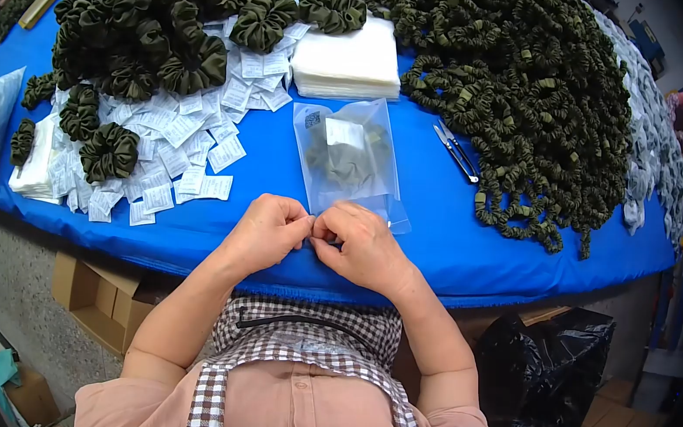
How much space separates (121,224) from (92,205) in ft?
0.21

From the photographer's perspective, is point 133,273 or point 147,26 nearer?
point 147,26

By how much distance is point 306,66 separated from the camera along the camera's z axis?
315 mm

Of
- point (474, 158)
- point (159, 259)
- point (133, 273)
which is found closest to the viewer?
point (159, 259)

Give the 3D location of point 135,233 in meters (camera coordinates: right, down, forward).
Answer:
(-0.286, 0.032, 0.293)

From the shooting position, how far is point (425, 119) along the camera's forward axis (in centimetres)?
36.6

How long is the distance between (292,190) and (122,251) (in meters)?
0.28

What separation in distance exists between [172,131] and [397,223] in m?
0.30

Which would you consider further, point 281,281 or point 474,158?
point 474,158

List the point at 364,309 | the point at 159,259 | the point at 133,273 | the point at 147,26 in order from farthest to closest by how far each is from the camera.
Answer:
the point at 133,273 → the point at 364,309 → the point at 159,259 → the point at 147,26

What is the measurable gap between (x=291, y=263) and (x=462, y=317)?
24.15 inches

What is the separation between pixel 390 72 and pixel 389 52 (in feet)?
0.14

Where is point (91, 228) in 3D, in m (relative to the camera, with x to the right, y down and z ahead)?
(-0.387, 0.029, 0.282)

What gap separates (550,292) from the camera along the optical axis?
37.3cm

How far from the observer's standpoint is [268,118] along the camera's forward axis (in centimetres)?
33.2

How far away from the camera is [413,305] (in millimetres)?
273

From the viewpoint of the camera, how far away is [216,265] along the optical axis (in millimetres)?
231

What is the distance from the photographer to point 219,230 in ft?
1.03

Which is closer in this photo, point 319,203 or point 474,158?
point 319,203

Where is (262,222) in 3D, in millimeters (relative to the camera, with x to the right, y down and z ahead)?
(-74, 9, 246)

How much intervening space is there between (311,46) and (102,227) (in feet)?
1.36

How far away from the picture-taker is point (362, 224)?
258mm

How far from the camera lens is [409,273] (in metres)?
0.28
